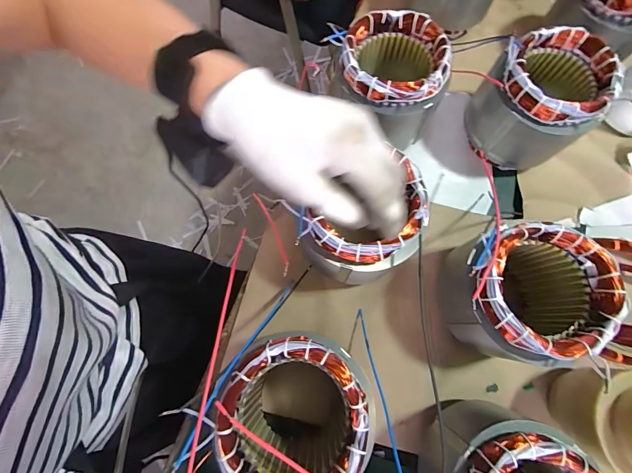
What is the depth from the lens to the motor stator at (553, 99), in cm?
47.3
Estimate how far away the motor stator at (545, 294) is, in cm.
40.4
